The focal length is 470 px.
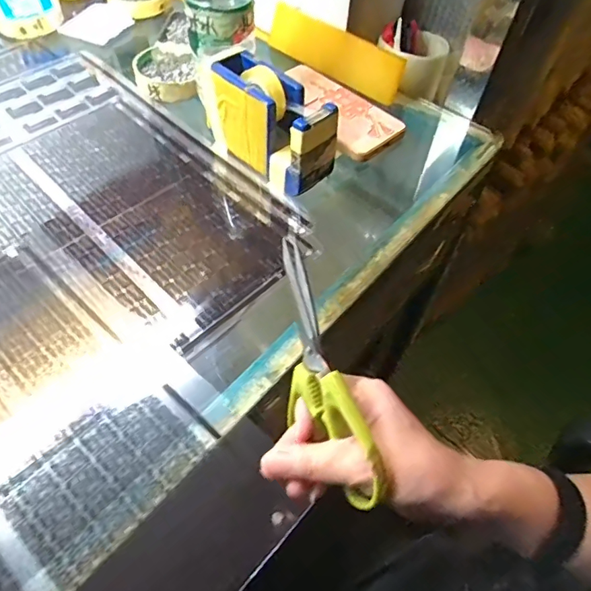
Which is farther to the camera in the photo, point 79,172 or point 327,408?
point 79,172

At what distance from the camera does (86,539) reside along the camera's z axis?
272mm

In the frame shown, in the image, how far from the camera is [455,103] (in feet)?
1.786

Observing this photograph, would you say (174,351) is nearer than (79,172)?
Yes

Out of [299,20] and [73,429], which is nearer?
[73,429]

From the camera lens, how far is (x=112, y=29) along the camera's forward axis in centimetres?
60.8

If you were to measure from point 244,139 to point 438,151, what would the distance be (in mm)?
267

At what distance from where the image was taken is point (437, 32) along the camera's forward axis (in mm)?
573

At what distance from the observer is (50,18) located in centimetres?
59.8

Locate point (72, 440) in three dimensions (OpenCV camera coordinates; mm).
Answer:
(-142, 93, 301)

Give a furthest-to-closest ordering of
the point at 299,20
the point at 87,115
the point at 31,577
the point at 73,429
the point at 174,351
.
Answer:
the point at 299,20 > the point at 87,115 > the point at 174,351 > the point at 73,429 > the point at 31,577

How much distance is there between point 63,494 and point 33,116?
0.396 meters

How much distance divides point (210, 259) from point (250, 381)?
0.367 feet

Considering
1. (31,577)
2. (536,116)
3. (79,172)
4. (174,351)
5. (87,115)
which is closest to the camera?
(31,577)

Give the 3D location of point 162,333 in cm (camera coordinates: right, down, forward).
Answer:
(-9.8, 2.8, 34.5)

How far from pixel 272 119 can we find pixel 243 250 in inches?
4.54

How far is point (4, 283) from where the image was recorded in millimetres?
365

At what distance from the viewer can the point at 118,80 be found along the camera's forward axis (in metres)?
0.527

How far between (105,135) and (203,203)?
0.480 ft

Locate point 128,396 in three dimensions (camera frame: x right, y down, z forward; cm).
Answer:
(-11.2, 6.8, 31.7)

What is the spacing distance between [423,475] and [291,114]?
0.305 meters

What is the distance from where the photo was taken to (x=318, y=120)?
379 mm

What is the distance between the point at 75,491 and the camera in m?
0.285
